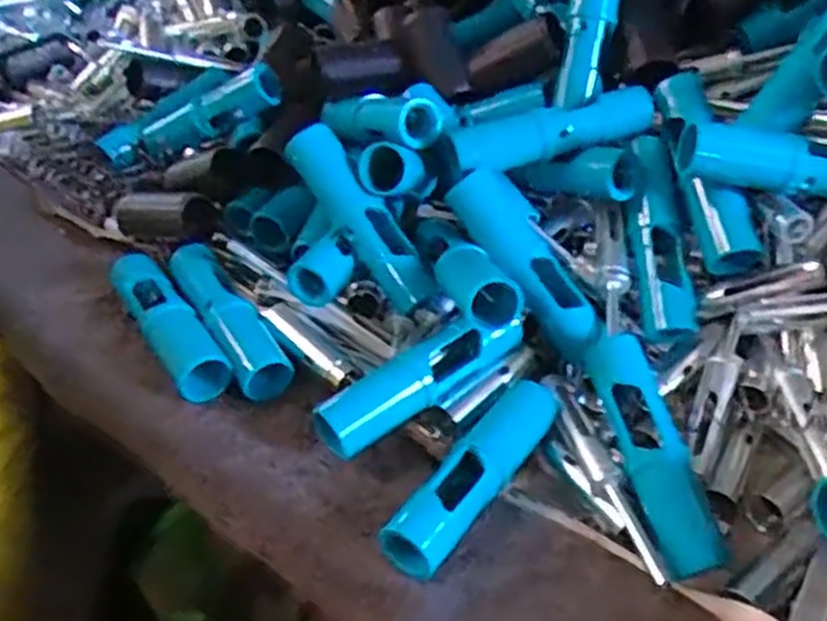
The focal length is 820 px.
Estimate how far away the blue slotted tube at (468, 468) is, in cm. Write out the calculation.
Endpoints: (543, 386), (394, 566)
Real size ≈ 11.5 cm
Size in the image = √((543 − 394)² + (566 − 386)²) = 234 px
Distance from the camera = focal length × real size ÷ size in the image = 820 × 11.5 ÷ 234 = 40.3 cm
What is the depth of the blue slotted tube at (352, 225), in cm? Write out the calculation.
Endpoints: (301, 131), (419, 304)
Real size ≈ 12.0 cm
Size in the image = √((419 − 301)² + (304 − 131)²) = 209 px
Distance from the camera = focal length × real size ÷ size in the image = 820 × 12.0 ÷ 209 = 47.1 cm
